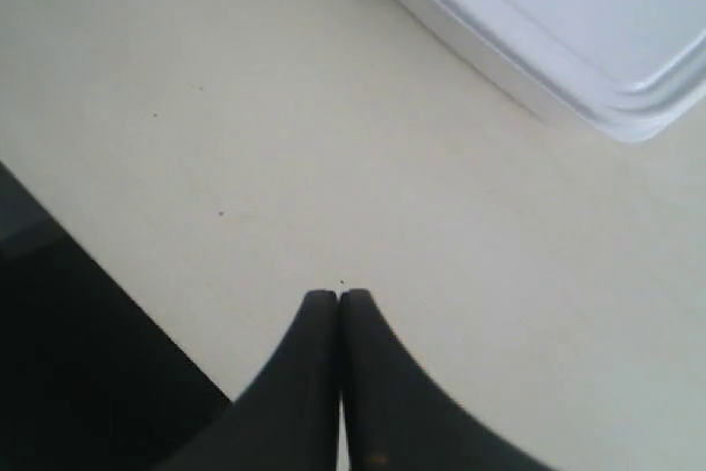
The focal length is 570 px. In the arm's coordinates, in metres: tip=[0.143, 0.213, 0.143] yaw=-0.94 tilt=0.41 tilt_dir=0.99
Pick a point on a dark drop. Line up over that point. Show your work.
Dark drop: pixel (30, 323)
Where the gripper would land: (378, 251)
Offset right in the image ≈ -0.195 m
Offset up in the image ≈ -0.048 m
Image right, in the arm's axes = (cos(yaw), sin(yaw)) = (cos(-0.94), sin(-0.94)) = (0.590, -0.808)
Image up, in the arm's axes = (-sin(yaw), cos(yaw)) = (0.808, 0.590)
Move = offset right · image right + offset up · image up = -0.195 · (0.590, -0.808) + (-0.048) · (0.808, 0.590) = (-0.154, 0.129) m
Goal = tip + move = (0.143, 0.213) + (-0.154, 0.129) = (-0.011, 0.342) m
Length of the move = √((-0.154)² + 0.129²) = 0.201 m
Lined up before moving (within 0.02 m)? 0.201 ≥ 0.02, so no
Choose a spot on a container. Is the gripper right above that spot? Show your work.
Container: pixel (566, 9)
Where the gripper would land: (378, 251)
Offset right in the image ≈ 0.074 m
Offset up in the image ≈ 0.101 m
Image right, in the arm's axes = (cos(yaw), sin(yaw)) = (cos(-0.94), sin(-0.94)) = (0.590, -0.808)
Image up, in the arm's axes = (-sin(yaw), cos(yaw)) = (0.808, 0.590)
Move = offset right · image right + offset up · image up = 0.074 · (0.590, -0.808) + 0.101 · (0.808, 0.590) = (0.125, 0.000) m
Goal = tip + move = (0.143, 0.213) + (0.125, 0.000) = (0.268, 0.213) m
Length of the move = √(0.125² + 0.000²) = 0.125 m
Lined up (within 0.02 m)? 0.125 ≥ 0.02, so no
